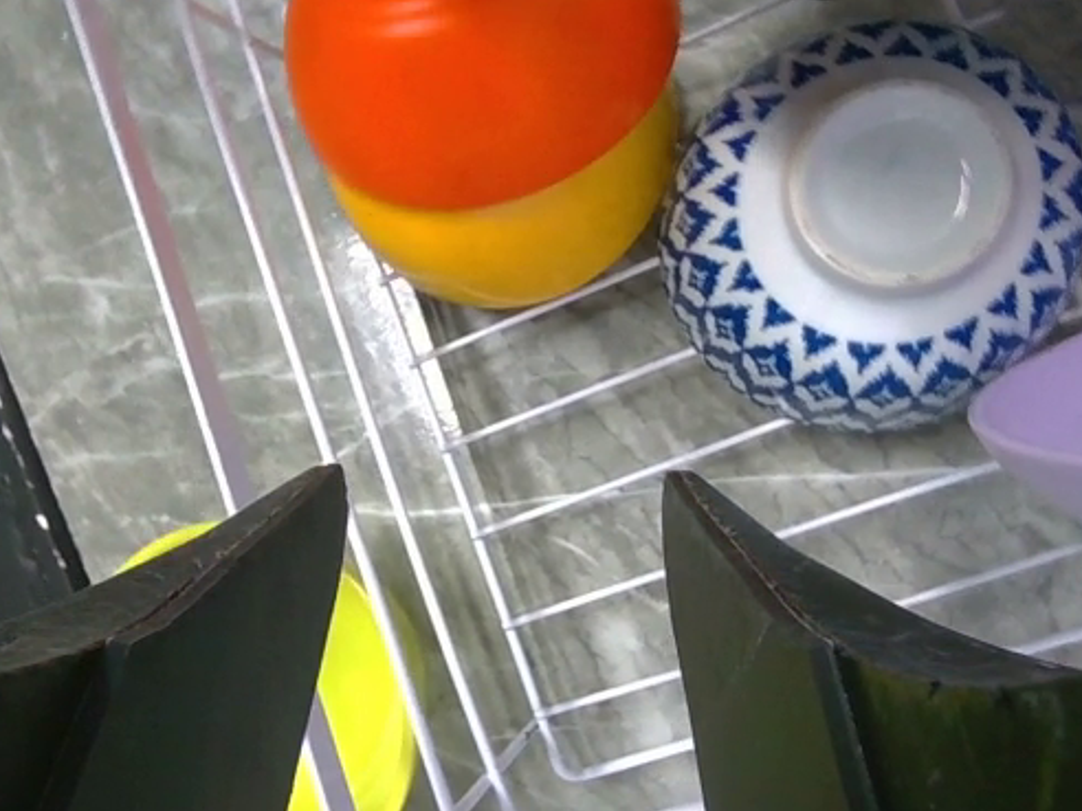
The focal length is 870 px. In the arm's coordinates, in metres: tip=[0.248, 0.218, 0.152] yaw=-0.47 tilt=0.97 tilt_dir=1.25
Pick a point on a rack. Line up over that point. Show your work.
Rack: pixel (528, 504)
Spot straight below the gripper: (612, 474)
Error right in the picture: about -0.029 m
Error up in the picture: about -0.010 m
Picture right, in the arm's axes = (cos(yaw), sin(yaw)) = (cos(-0.47), sin(-0.47)) = (0.892, -0.453)
Picture up, in the arm's axes = (-sin(yaw), cos(yaw)) = (0.453, 0.892)
Move = error right * picture right + error up * picture up = -0.029 * (0.892, -0.453) + (-0.010) * (0.453, 0.892) = (-0.030, 0.004) m
Goal = tip + move = (0.248, 0.218) + (-0.030, 0.004) = (0.218, 0.222) m
Length of the move = sqrt((-0.030)^2 + 0.004^2) = 0.030 m
Lined up already (within 0.02 m)? 0.030 >= 0.02, so no
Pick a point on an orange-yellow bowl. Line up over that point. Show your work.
Orange-yellow bowl: pixel (524, 251)
Spot straight below the gripper: (612, 474)
Error right in the picture: about -0.016 m
Error up in the picture: about 0.063 m
Picture right, in the arm's axes = (cos(yaw), sin(yaw)) = (cos(-0.47), sin(-0.47)) = (0.892, -0.453)
Picture up, in the arm's axes = (-sin(yaw), cos(yaw)) = (0.453, 0.892)
Move = error right * picture right + error up * picture up = -0.016 * (0.892, -0.453) + 0.063 * (0.453, 0.892) = (0.014, 0.063) m
Goal = tip + move = (0.248, 0.218) + (0.014, 0.063) = (0.262, 0.281) m
Length of the move = sqrt(0.014^2 + 0.063^2) = 0.065 m
Lined up already (within 0.02 m)? 0.065 >= 0.02, so no
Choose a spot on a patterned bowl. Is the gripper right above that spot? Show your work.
Patterned bowl: pixel (876, 234)
Spot straight below the gripper: (612, 474)
Error right in the picture: about 0.073 m
Error up in the picture: about 0.058 m
Picture right, in the arm's axes = (cos(yaw), sin(yaw)) = (cos(-0.47), sin(-0.47)) = (0.892, -0.453)
Picture up, in the arm's axes = (-sin(yaw), cos(yaw)) = (0.453, 0.892)
Move = error right * picture right + error up * picture up = 0.073 * (0.892, -0.453) + 0.058 * (0.453, 0.892) = (0.091, 0.019) m
Goal = tip + move = (0.248, 0.218) + (0.091, 0.019) = (0.339, 0.237) m
Length of the move = sqrt(0.091^2 + 0.019^2) = 0.093 m
Lined up (within 0.02 m)? 0.093 >= 0.02, so no
